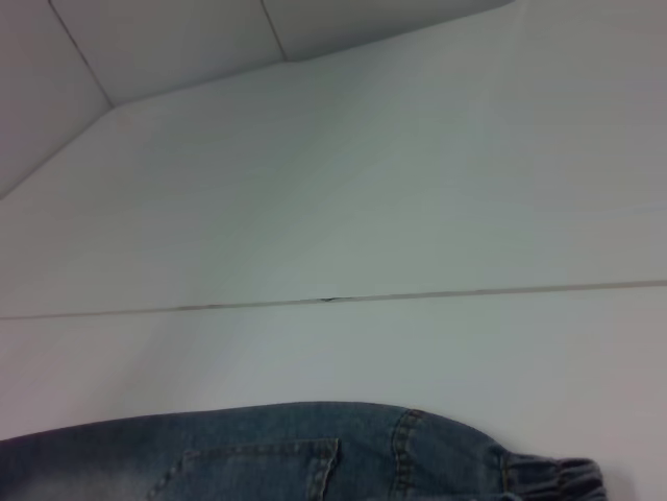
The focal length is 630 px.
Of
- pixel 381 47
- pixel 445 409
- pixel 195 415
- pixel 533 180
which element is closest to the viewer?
pixel 445 409

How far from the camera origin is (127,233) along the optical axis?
0.721 metres

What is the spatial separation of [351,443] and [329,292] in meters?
0.166

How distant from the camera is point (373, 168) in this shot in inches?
24.73

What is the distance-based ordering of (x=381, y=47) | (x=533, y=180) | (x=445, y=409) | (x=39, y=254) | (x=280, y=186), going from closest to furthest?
1. (x=445, y=409)
2. (x=533, y=180)
3. (x=280, y=186)
4. (x=39, y=254)
5. (x=381, y=47)

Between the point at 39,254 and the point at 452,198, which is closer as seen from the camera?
the point at 452,198

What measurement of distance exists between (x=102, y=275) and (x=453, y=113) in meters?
0.403

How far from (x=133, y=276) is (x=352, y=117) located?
0.313 m

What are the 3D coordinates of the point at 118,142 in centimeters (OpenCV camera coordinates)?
(-35.8, -17.8, 102.9)

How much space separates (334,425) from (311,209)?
0.958ft

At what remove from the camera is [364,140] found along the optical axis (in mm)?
690

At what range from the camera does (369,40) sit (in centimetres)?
96.0

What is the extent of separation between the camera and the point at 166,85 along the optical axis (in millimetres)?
1139

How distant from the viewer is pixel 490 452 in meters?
0.305

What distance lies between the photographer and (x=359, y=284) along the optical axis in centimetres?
48.2

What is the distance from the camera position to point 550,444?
0.317 meters

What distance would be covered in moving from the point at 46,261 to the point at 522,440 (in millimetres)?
608

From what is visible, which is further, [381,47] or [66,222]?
[381,47]

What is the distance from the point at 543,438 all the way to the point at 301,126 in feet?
1.822

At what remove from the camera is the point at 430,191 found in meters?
0.554

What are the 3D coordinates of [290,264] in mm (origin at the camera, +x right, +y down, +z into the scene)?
(-42, 11, 541)

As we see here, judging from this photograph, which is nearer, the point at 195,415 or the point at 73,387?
the point at 195,415

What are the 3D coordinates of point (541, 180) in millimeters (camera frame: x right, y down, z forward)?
(161, -57, 505)
